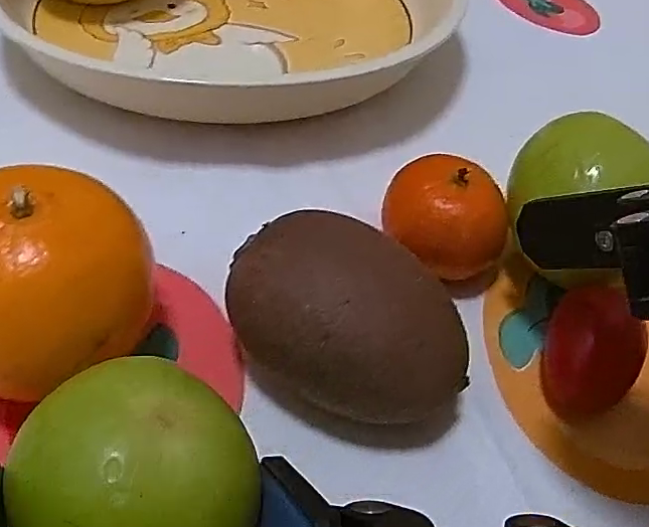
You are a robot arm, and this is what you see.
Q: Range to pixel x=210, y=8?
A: 313 millimetres
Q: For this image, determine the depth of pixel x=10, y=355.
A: 156 millimetres
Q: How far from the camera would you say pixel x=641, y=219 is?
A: 141 millimetres
